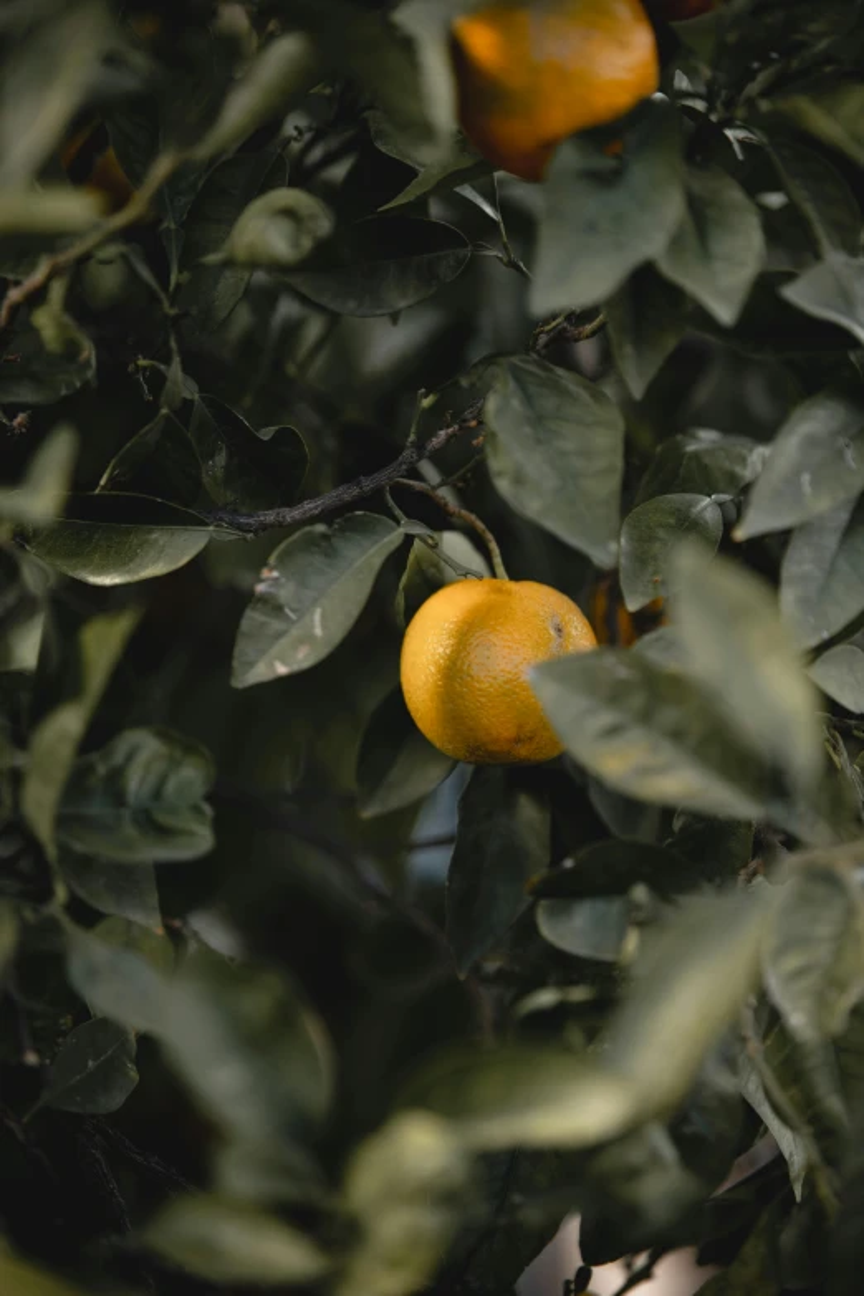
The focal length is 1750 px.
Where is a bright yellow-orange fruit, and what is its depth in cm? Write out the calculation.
Location: (487, 667)
Endpoints: (456, 758), (518, 581)
Size in the image = √((518 - 456)² + (758 - 581)²) = 188 px
Real size ≈ 7.0 cm
Depth = focal length · real size / size in the image = 1750 · 7.0 / 188 = 65.2 cm
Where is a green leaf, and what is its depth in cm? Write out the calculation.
Location: (70, 722)
Endpoints: (30, 826), (115, 613)
Size in the image = √((115 - 30)² + (826 - 613)²) = 229 px
Real size ≈ 7.0 cm
Depth = focal length · real size / size in the image = 1750 · 7.0 / 229 = 53.5 cm
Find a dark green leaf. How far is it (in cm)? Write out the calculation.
Location: (608, 211)
Endpoints: (542, 315), (671, 105)
Size in the image = √((671 - 542)² + (315 - 105)²) = 246 px
Real size ≈ 7.7 cm
Depth = focal length · real size / size in the image = 1750 · 7.7 / 246 = 54.8 cm
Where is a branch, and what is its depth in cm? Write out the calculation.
Location: (350, 487)
Endpoints: (234, 530), (479, 424)
Size in the image = √((479 - 234)² + (530 - 424)²) = 267 px
Real size ≈ 10.1 cm
Depth = focal length · real size / size in the image = 1750 · 10.1 / 267 = 66.2 cm
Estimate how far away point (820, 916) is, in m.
0.517
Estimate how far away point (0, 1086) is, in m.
0.632
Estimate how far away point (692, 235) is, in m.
0.559
